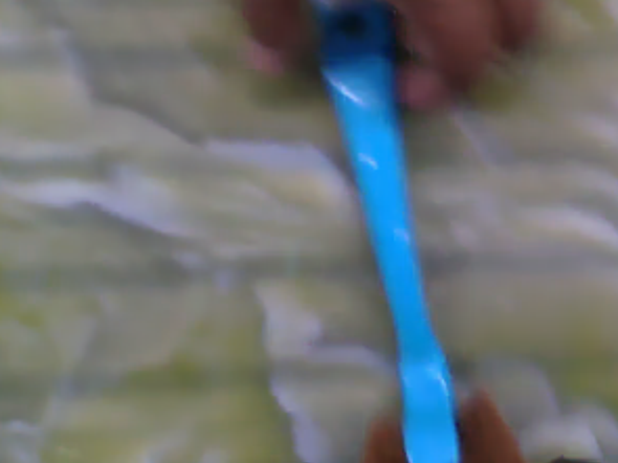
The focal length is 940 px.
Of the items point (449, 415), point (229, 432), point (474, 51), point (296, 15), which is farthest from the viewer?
point (229, 432)

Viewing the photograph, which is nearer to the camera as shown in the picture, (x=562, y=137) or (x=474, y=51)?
(x=474, y=51)

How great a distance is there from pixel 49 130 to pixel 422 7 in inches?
5.91

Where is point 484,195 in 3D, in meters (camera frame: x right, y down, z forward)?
(0.064, -0.013, 0.344)

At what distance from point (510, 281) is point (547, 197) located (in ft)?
0.113

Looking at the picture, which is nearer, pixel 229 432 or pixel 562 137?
pixel 562 137

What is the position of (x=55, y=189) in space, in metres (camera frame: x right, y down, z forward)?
(-0.090, -0.015, 0.359)

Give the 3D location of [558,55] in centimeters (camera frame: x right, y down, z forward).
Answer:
(9.1, -6.4, 33.6)

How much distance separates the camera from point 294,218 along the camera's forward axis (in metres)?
0.351

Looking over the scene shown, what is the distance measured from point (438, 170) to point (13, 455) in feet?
0.614

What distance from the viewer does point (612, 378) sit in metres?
0.346

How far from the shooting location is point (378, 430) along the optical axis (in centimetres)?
35.5

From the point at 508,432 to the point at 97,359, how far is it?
0.501ft

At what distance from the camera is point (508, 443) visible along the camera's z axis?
33.6cm

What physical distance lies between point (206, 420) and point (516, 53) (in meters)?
0.177

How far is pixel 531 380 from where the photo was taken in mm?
349

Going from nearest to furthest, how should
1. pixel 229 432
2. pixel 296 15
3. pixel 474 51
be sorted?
pixel 474 51 → pixel 296 15 → pixel 229 432

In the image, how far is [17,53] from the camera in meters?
0.355

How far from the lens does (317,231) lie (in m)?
0.351

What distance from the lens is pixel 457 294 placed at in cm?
34.8

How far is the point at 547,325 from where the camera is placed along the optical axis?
346 mm

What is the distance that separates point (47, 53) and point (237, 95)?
0.068 meters

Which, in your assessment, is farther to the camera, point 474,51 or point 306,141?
point 306,141
